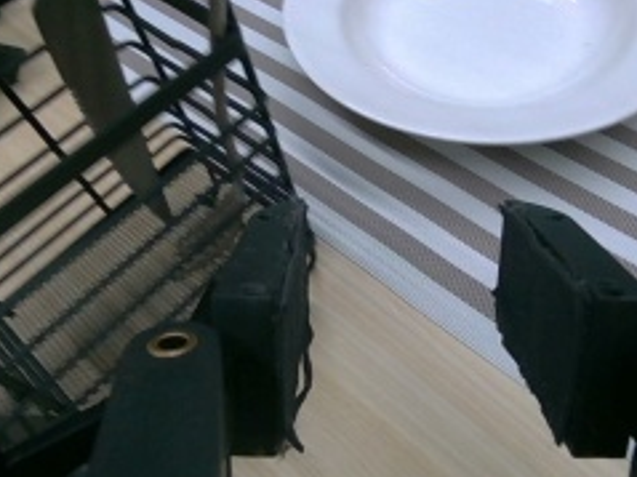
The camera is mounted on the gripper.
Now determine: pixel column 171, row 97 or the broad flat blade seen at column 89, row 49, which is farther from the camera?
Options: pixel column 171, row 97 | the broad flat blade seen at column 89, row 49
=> the broad flat blade seen at column 89, row 49
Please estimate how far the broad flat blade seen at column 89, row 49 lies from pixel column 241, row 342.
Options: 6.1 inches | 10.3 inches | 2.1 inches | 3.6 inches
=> 6.1 inches
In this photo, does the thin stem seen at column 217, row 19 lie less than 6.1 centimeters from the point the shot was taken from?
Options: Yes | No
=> No
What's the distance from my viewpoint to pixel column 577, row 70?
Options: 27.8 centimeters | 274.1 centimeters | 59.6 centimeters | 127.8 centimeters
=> 27.8 centimeters
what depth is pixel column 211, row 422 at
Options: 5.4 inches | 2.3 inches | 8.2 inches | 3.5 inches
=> 2.3 inches
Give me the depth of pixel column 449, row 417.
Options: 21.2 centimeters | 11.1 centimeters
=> 21.2 centimeters
